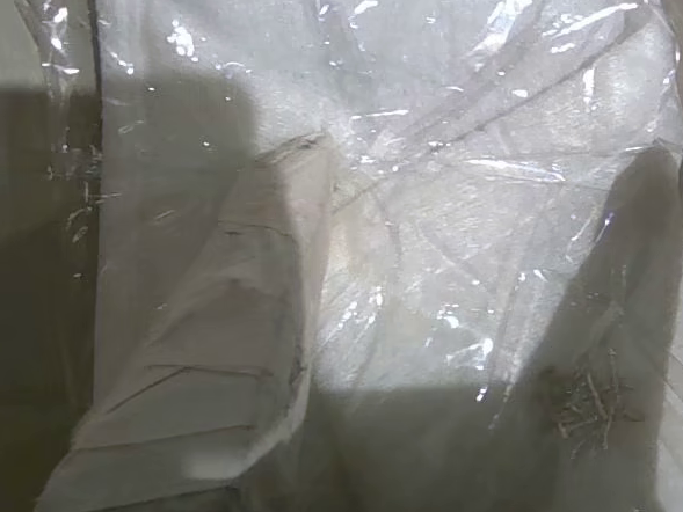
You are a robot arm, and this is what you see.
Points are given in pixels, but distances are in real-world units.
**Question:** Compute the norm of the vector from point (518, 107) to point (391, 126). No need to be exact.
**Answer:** ~3 cm

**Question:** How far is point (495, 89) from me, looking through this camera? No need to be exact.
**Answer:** ~15 cm

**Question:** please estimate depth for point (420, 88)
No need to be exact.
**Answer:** ~15 cm

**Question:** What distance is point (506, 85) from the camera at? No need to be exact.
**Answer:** ~15 cm

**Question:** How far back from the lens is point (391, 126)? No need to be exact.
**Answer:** ~15 cm

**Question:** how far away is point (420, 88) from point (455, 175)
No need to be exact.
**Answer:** ~2 cm

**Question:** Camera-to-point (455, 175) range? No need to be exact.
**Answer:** ~15 cm

